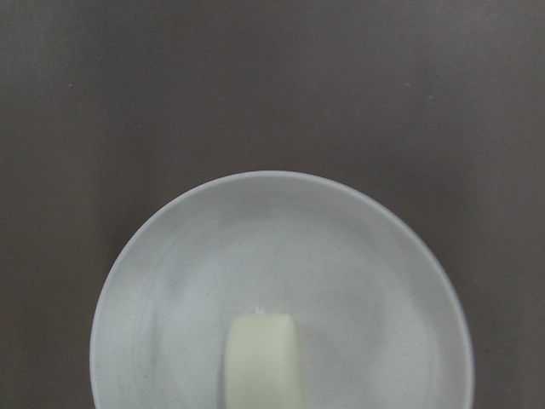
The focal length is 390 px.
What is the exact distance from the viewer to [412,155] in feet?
0.744

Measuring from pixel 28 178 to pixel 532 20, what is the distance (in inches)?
12.96

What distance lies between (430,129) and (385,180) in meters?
0.038

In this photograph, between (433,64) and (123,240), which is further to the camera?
(123,240)

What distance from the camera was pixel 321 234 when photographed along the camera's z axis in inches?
9.02

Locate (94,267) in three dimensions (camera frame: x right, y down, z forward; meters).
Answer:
(-0.119, 0.043, 0.260)

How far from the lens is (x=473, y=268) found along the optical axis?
0.219m

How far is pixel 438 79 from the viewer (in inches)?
8.88

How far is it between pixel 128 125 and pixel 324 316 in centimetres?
17.4

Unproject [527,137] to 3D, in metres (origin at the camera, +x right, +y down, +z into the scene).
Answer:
(0.140, -0.036, 0.216)

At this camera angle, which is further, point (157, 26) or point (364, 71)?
point (157, 26)

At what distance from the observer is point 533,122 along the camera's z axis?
21.6 cm

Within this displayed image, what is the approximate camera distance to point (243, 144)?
0.245m

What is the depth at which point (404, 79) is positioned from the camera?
0.752 ft

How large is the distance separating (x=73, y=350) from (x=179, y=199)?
0.132 m

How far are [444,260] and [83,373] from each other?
0.781ft

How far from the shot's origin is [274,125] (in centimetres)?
24.2

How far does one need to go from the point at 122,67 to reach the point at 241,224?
13.3 centimetres

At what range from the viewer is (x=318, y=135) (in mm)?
237

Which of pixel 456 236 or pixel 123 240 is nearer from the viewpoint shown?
pixel 456 236

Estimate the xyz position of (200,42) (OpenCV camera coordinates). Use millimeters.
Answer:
(-47, -103, 253)
